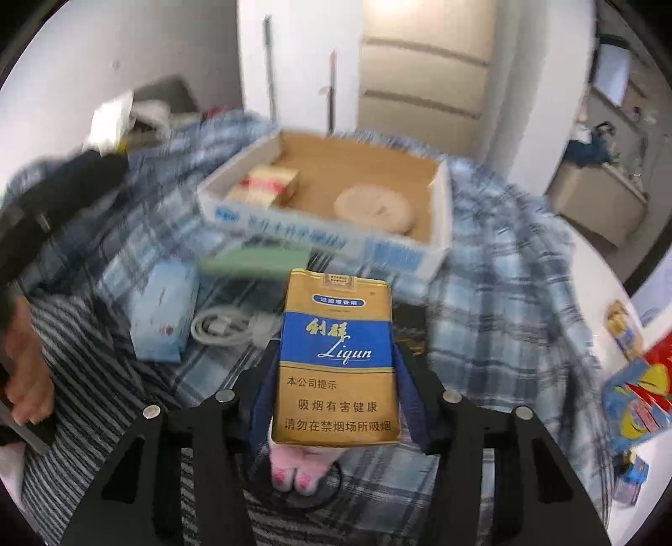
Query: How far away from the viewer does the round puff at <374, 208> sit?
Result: 253 mm
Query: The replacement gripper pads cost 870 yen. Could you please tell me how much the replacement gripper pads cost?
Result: 870 yen
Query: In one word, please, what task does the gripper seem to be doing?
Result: Grasping
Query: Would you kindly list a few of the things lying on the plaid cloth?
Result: Open box, light blue packet, white cable
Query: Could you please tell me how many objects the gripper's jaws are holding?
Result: The gripper is holding one object.
